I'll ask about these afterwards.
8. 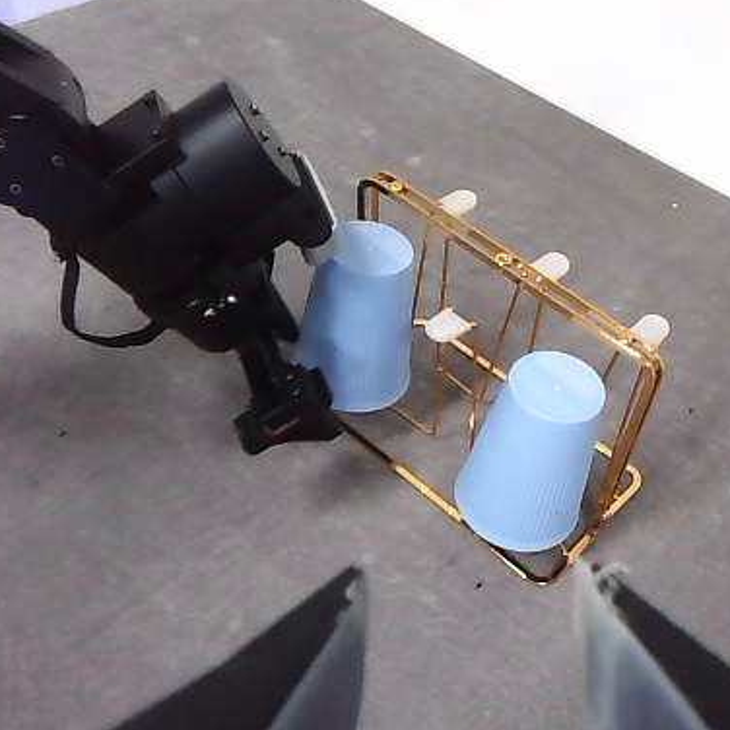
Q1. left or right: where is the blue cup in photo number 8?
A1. Right.

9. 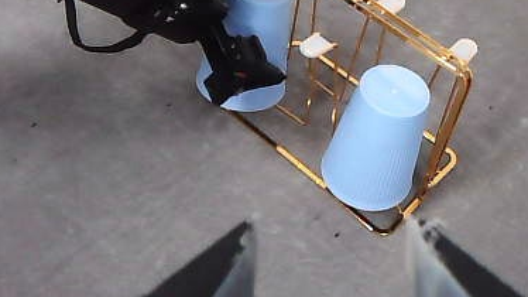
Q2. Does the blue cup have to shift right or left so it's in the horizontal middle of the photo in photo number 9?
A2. Left.

